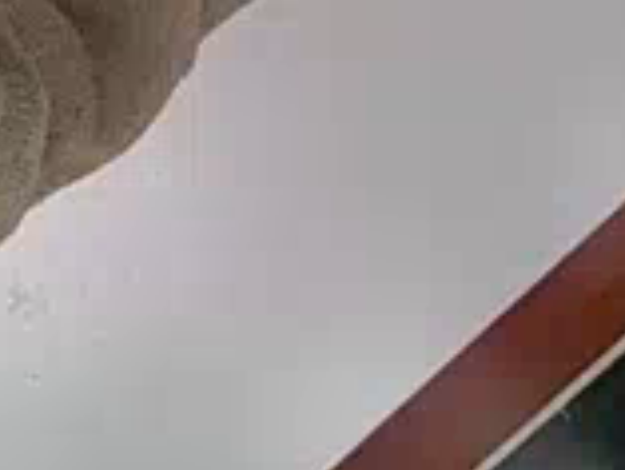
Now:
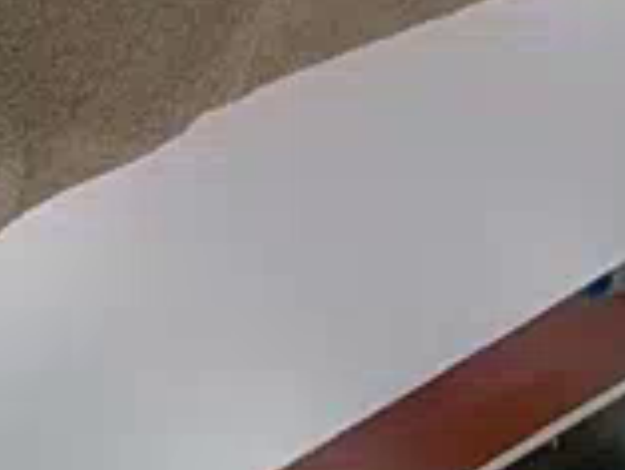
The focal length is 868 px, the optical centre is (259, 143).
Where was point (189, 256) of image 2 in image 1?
[394, 121]
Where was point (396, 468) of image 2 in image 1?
[529, 366]
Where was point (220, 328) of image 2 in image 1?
[425, 190]
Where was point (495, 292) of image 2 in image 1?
out of view
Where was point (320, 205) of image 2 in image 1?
[501, 49]
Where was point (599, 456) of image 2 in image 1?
out of view
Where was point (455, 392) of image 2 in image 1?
[573, 280]
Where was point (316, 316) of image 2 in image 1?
[506, 165]
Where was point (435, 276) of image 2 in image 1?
[606, 107]
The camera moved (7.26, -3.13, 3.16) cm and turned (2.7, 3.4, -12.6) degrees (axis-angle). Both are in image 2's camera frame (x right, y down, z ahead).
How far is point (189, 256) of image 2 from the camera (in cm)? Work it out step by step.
In image 1: (394, 121)
Lens distortion: small
Corrected for the turn = (394, 121) rotated by (-2.7, -3.4, 12.6) degrees = (339, 186)
Shift in x = 339 - 189 = 150 px
Pixels from centre = 339 - 259 = 80 px
Depth = (focal length · move right - pixels from centre · move ahead) / shift = (868 · 7.26 - 80 · 3.16) / 150 = (6301.68 - 252.8) / 150 = 6048.88 / 150 = 40.3 cm
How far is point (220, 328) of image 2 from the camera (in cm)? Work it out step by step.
In image 1: (425, 190)
Lens distortion: small
Corrected for the turn = (425, 190) rotated by (-2.7, -3.4, 12.6) degrees = (355, 260)
Shift in x = 355 - 220 = 135 px
Pixels from centre = 355 - 259 = 96 px
Depth = (focal length · move right - pixels from centre · move ahead) / shift = (868 · 7.26 - 96 · 3.16) / 135 = (6301.68 - 303.36) / 135 = 5998.32 / 135 = 44.4 cm
